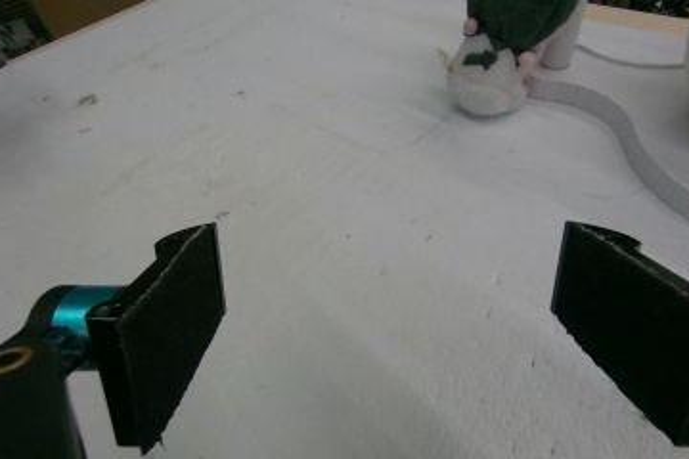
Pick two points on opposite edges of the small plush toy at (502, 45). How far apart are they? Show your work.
Physical size ≈ 5.0 cm
Endpoints: (464, 24), (534, 62)
Size in pixels = sqrt((534 - 464)^2 + (62 - 24)^2) = 80 px
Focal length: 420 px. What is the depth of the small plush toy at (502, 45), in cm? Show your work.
Depth = focal length * physical size / size in pixels = 420 * 5.0 / 80 = 26.2 cm
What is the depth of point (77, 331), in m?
0.069
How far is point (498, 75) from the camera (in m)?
0.259
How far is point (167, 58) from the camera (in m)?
0.423
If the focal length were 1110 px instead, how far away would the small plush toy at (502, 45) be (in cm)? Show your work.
Depth = focal length * physical size / size in pixels = 1110 * 5.0 / 80 = 69.4 cm
